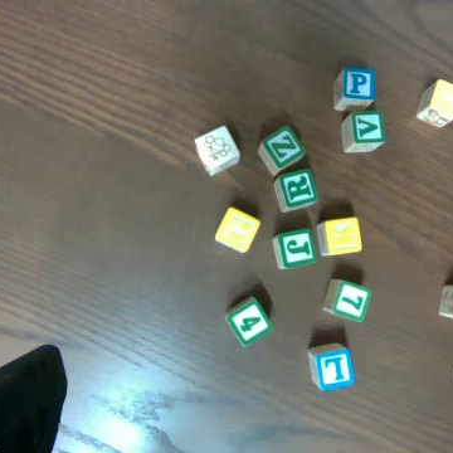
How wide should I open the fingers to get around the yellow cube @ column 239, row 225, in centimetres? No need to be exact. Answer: 3
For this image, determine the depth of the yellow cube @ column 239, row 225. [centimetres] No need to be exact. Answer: 35
